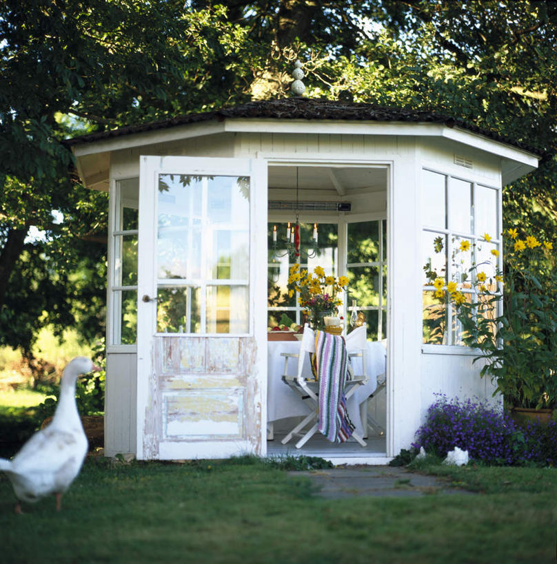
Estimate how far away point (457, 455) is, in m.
5.86
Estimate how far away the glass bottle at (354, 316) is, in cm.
913.3
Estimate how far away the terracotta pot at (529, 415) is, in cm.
670.7
